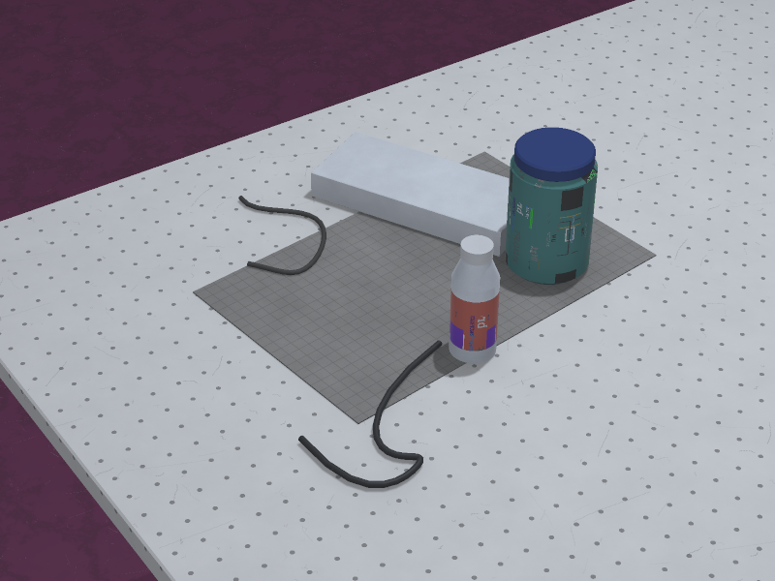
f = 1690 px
Question: depth of the jar at (x=550, y=205)
Give it in m. Format: JSON
Answer: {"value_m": 1.63}

Question: What distance separates the point at (x=25, y=54) from the camera? Give it in m. Format: JSON
Answer: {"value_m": 3.87}

Question: camera to the point at (x=394, y=462) distance pls
Give it in m. Format: JSON
Answer: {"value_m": 1.49}

Question: Estimate the real-world distance between the point at (x=441, y=286) and the bottle at (x=475, y=302). Give it in m. Format: JSON
Answer: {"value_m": 0.14}

Question: Checking: how far is the bottle at (x=475, y=302) from my camera right now? Give it in m. Format: JSON
Answer: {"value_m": 1.55}

